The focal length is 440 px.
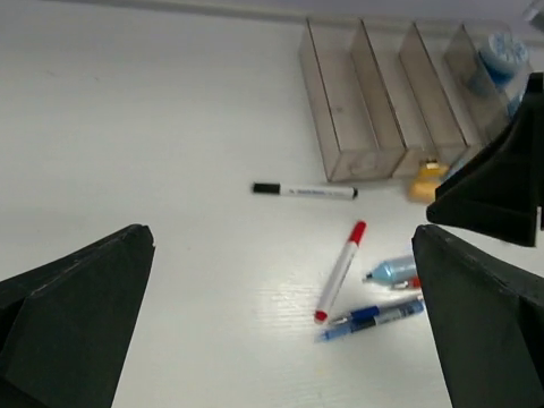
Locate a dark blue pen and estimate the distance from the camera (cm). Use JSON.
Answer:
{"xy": [368, 314], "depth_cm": 44.6}

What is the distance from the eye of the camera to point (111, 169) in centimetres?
49.4

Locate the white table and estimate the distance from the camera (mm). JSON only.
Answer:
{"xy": [103, 100], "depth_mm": 537}

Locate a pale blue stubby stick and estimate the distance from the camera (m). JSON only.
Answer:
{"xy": [392, 270], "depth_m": 0.468}

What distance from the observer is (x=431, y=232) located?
0.439ft

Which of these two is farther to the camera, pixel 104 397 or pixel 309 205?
pixel 309 205

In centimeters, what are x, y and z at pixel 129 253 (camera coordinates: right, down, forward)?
(-4.2, 1.5, 13.5)

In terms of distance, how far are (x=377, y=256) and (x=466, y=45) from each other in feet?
1.15

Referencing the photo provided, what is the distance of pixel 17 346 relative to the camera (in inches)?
3.32

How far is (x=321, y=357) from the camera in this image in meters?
0.43

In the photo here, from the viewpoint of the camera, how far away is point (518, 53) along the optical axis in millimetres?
579

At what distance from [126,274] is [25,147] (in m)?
0.43

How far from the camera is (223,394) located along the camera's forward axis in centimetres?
40.3

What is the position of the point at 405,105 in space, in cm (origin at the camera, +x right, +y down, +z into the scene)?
(18.4, -13.6, 59.9)

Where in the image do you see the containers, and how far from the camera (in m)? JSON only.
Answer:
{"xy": [332, 122], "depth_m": 0.502}

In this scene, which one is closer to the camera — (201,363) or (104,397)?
(104,397)

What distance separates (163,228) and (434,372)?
1.014ft

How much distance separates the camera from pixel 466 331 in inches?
4.15

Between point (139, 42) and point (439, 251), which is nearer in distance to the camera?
point (439, 251)

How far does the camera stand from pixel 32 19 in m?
0.58

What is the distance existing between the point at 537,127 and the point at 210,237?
323 mm

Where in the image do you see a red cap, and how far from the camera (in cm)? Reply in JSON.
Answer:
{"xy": [357, 232], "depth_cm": 49.0}
